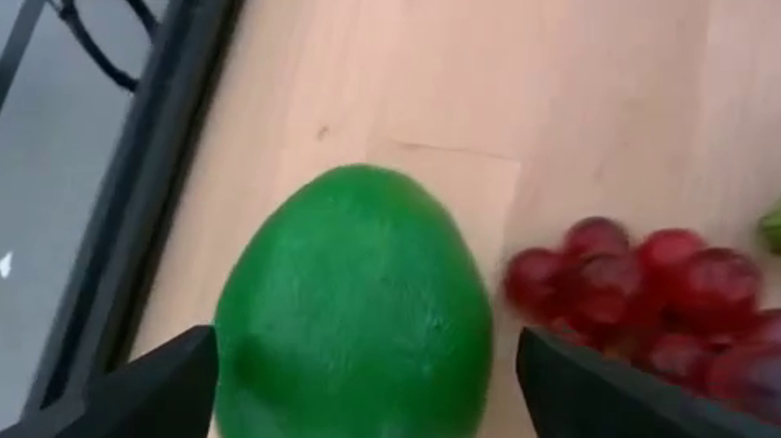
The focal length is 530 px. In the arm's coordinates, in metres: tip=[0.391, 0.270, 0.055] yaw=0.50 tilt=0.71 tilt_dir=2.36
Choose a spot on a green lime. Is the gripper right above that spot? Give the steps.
Green lime: at (353, 343)
Where the gripper would land: (366, 358)
Error right in the image ≈ -0.001 m
Error up in the image ≈ 0.000 m
Image right, in the arm's axes = (cos(yaw), sin(yaw)) = (cos(0.50), sin(0.50)) = (0.878, 0.479)
Image up, in the arm's axes = (-sin(yaw), cos(yaw)) = (-0.479, 0.878)
Move = error right * image right + error up * image up = -0.001 * (0.878, 0.479) + 0.000 * (-0.479, 0.878) = (-0.001, 0.000) m
Target = tip + move = (0.391, 0.270) + (-0.001, 0.000) = (0.390, 0.270) m
Length of the move = sqrt((-0.001)^2 + 0.000^2) = 0.001 m
Lined up (within 0.02 m)? 0.001 < 0.02, so yes
